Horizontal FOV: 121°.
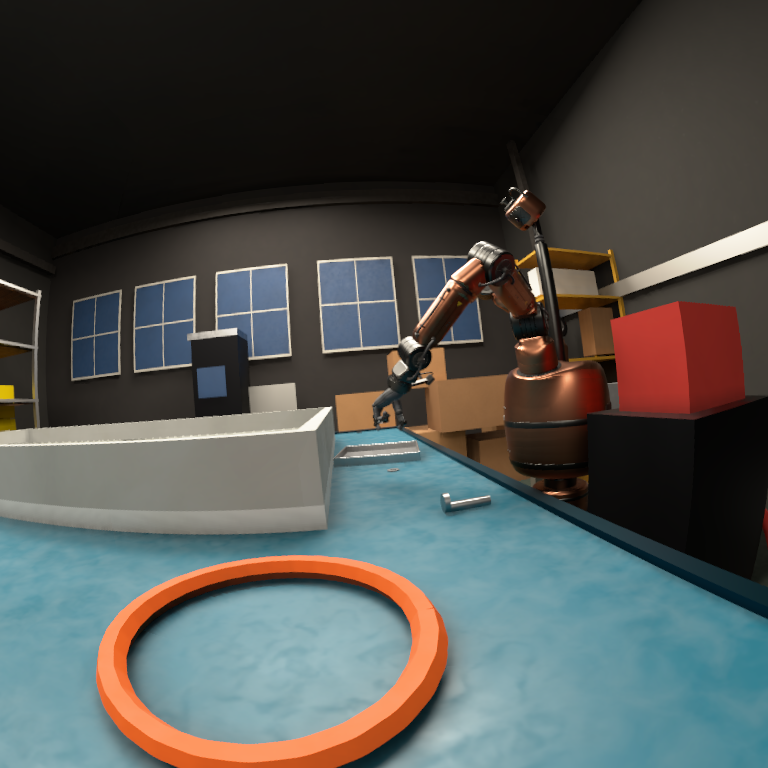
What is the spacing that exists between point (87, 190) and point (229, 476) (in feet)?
19.214

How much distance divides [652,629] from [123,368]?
19.807ft

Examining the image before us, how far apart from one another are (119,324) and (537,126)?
6614 mm

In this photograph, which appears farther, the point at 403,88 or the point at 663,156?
the point at 403,88

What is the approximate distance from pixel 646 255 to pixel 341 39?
11.392 ft

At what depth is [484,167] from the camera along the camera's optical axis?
476.6cm

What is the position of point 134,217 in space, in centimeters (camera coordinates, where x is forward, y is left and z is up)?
(458.8, 414.4, 276.5)

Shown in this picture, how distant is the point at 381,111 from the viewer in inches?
136.10

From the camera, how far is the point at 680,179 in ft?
6.320

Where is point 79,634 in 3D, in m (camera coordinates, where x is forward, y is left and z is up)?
(0.217, 0.319, -0.262)

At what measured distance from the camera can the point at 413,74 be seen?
2.847 meters

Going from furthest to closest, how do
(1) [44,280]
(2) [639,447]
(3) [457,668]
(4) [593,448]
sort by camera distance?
(1) [44,280] → (4) [593,448] → (2) [639,447] → (3) [457,668]

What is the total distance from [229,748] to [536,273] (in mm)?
3599

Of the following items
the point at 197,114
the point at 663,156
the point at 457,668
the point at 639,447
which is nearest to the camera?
the point at 457,668

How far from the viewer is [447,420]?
11.245 ft

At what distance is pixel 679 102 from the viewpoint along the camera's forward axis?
1.596 metres

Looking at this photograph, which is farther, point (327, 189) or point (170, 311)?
point (327, 189)

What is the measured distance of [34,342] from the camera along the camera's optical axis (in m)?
2.743

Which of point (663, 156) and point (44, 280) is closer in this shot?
point (663, 156)

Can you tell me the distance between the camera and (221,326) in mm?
4691

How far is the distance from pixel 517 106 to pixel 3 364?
7921mm

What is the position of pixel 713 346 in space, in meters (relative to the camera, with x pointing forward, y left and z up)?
(0.593, -0.764, 0.087)

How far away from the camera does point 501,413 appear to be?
3499mm
